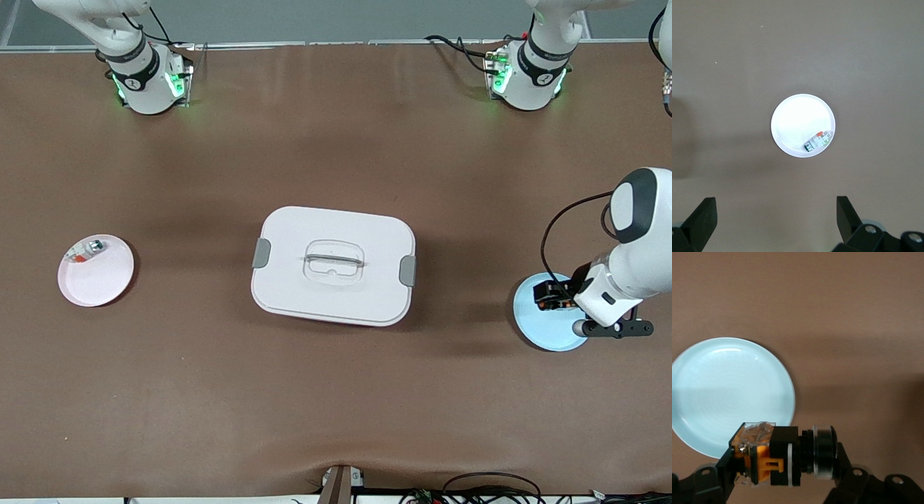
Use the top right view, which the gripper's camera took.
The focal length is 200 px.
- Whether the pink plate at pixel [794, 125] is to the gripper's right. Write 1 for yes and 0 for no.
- 1
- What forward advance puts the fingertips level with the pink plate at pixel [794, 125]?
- about 44.4 cm
